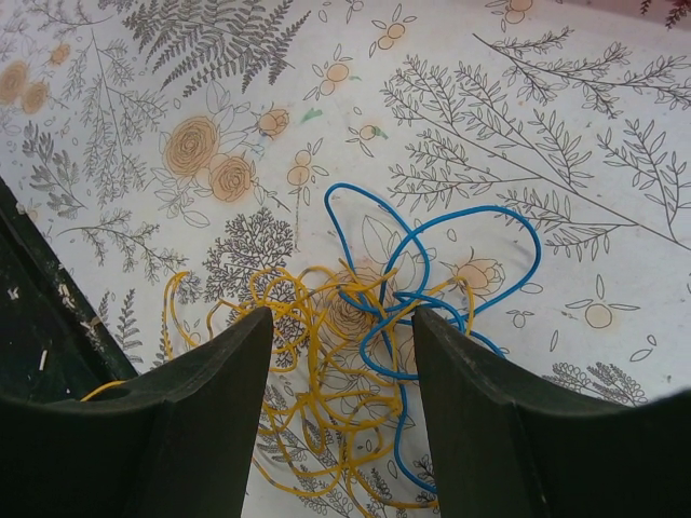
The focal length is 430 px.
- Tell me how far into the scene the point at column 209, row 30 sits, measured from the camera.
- 0.27 m
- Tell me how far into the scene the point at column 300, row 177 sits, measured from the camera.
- 0.22 m
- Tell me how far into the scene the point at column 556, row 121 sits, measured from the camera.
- 0.18 m
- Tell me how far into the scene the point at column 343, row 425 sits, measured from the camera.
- 0.18 m
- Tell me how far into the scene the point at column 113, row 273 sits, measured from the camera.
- 0.25 m
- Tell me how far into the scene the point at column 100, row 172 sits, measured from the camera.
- 0.28 m
